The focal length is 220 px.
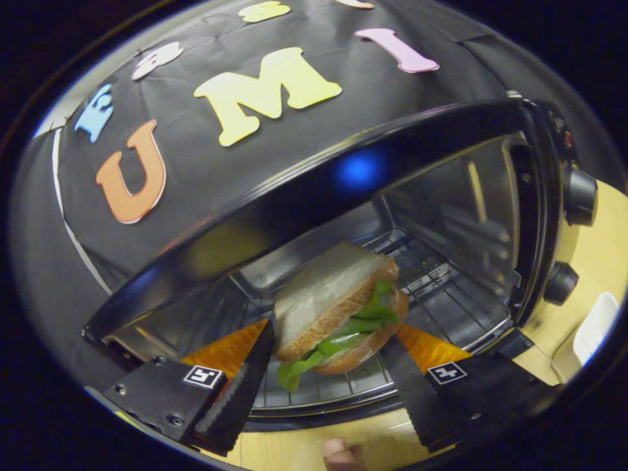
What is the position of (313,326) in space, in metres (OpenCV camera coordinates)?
(-0.001, 0.058, 0.110)

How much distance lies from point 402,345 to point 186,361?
116mm

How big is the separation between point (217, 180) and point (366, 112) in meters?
0.420

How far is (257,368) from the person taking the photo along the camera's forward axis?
3.55 inches

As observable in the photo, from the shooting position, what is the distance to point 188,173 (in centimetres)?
44.0

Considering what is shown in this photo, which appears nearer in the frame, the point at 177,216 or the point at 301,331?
the point at 301,331

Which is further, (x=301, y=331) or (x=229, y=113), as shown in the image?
(x=229, y=113)

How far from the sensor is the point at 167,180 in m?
0.432

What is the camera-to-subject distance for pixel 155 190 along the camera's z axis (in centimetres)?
42.5

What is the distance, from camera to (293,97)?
424mm

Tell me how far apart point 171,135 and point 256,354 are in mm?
609

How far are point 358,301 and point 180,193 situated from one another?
0.516 metres

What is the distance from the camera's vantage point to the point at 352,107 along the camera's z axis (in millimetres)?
436

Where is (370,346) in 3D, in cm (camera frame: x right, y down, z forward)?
(3.3, 7.4, 10.5)

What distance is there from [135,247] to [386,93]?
2.708 ft

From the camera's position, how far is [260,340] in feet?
0.372

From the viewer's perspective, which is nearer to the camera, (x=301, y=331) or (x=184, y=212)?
(x=301, y=331)

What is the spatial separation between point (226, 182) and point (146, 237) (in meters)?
0.278

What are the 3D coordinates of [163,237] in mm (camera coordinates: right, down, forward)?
(-385, 3, 439)

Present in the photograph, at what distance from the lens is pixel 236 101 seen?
16.30 inches

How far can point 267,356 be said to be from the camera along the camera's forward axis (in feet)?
0.365
